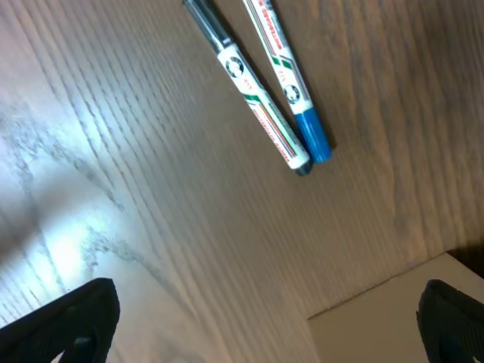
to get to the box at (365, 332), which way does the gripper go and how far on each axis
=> 3.0 inches to the right, then 5.3 inches down, then 3.9 inches forward
